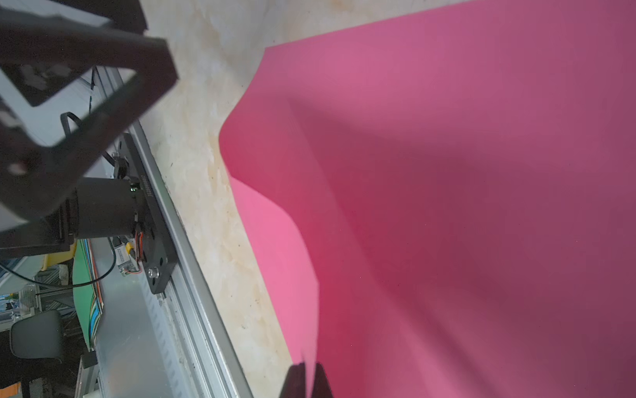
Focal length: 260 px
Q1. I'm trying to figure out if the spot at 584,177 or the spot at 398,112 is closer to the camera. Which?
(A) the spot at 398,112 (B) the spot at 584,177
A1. B

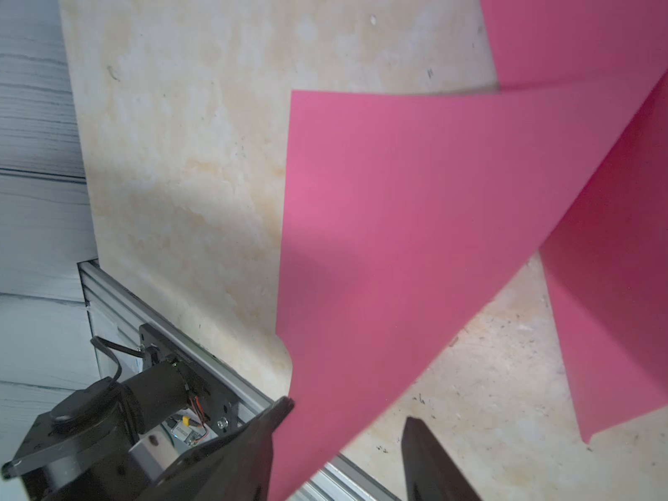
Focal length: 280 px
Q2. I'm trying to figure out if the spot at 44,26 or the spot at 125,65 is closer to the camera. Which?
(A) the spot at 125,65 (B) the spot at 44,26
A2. A

